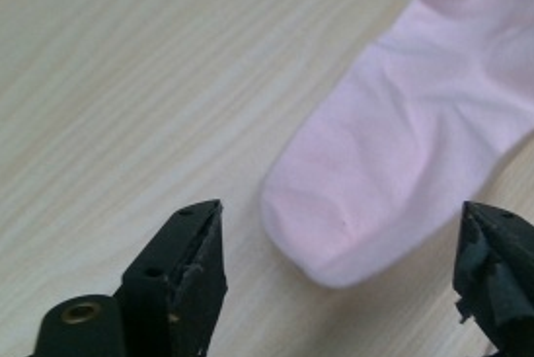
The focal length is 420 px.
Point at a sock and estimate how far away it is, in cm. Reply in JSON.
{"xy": [484, 59], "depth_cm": 19.6}
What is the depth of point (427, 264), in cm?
16.2
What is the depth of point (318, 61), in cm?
19.9
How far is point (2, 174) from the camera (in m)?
0.183
